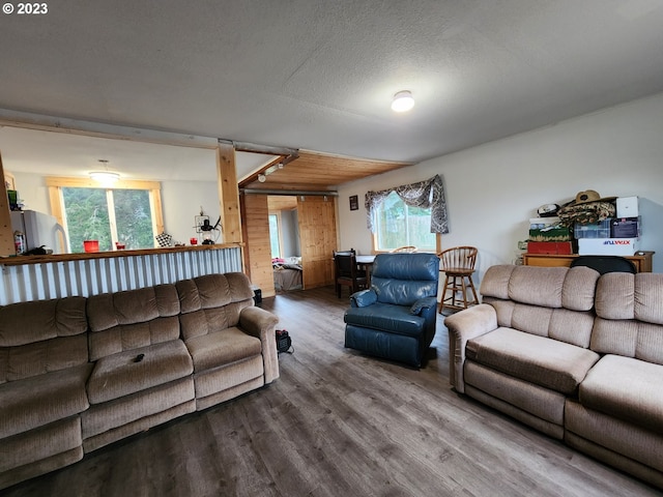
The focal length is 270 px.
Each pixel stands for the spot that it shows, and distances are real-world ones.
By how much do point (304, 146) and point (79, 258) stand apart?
2659mm

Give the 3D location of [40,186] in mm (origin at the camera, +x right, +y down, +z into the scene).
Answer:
(-4531, -961, 4195)

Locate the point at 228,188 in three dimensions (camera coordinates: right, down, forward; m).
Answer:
(-1.22, -0.70, 3.18)

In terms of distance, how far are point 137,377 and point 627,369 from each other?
305 cm

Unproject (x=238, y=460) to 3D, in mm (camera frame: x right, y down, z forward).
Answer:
(-570, 1303, 1654)

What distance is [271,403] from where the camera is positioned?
219cm

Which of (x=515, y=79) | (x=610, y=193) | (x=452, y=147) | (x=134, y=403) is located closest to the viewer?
(x=134, y=403)

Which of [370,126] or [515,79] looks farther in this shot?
[370,126]

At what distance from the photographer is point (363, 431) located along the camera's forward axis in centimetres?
182

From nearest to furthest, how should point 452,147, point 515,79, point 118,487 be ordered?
point 118,487
point 515,79
point 452,147

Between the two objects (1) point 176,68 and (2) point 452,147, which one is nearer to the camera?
(1) point 176,68

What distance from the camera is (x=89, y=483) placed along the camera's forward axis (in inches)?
61.0

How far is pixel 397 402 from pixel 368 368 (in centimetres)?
57

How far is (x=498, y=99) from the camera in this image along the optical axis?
2.52 meters

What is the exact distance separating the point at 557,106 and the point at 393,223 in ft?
10.5

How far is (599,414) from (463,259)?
2.99 m

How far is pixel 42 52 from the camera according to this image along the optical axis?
5.07ft

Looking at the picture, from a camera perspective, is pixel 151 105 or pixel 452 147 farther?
pixel 452 147

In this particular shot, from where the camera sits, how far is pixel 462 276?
3.88 m

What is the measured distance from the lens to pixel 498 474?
1.44 meters

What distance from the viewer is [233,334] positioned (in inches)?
95.8

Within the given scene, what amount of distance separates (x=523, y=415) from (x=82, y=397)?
9.15 ft

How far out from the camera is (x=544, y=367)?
5.43 feet
